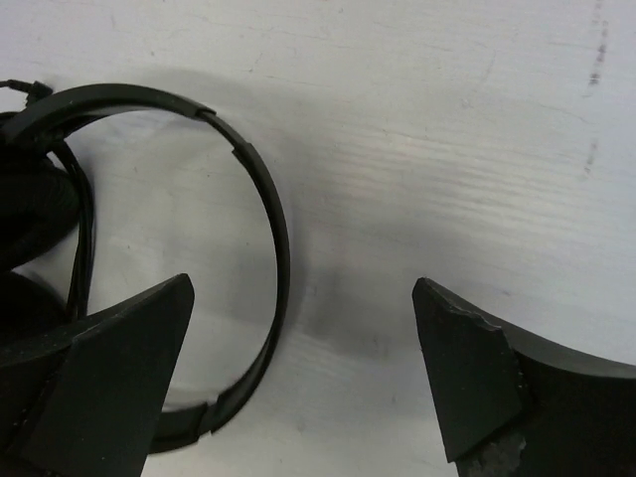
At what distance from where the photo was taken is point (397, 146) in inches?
6.54

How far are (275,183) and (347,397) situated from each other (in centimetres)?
10.5

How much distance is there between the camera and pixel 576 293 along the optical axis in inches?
6.20

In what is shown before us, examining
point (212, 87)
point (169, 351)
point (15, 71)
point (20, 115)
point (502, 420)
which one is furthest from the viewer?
point (15, 71)

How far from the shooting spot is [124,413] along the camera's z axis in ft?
0.315

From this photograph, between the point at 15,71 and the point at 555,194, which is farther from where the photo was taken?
the point at 15,71

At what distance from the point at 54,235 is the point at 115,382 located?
0.134 m

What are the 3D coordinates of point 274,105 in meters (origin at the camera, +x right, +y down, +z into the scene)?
(-0.020, -0.062, 0.175)

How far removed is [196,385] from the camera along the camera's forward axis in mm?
197

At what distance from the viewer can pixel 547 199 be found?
0.156 m

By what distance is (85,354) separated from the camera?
80mm

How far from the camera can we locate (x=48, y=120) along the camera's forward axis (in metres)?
0.151

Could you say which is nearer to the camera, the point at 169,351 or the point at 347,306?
the point at 169,351

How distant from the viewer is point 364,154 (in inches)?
6.66

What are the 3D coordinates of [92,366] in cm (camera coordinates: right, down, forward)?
(-4.8, 2.6, 8.2)

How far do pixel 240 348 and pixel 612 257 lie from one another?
16.6 centimetres

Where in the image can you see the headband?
(273, 214)

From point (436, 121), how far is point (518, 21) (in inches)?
1.90
